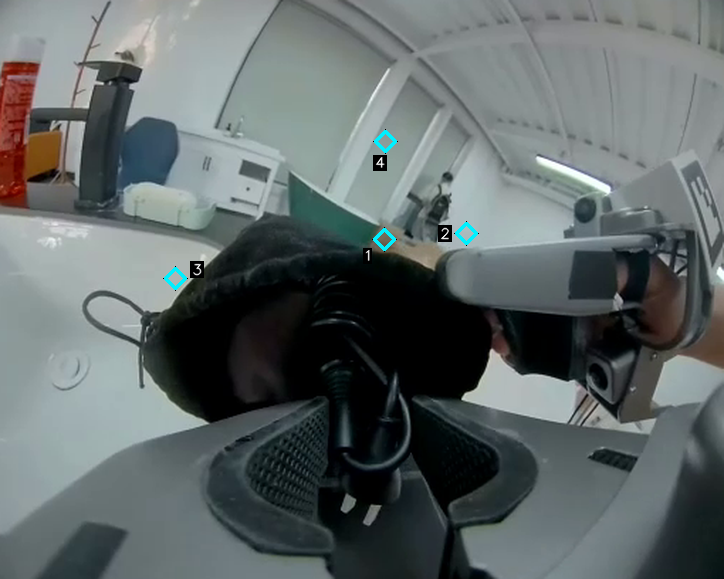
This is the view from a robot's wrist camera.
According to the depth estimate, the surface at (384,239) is 2.75 meters from the camera.
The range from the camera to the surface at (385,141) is 2.73 meters.
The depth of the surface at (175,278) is 0.19 meters.
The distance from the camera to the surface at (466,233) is 4.24 meters.
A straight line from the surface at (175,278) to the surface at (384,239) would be 2.69 meters long.
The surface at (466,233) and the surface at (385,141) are 2.59 meters apart.
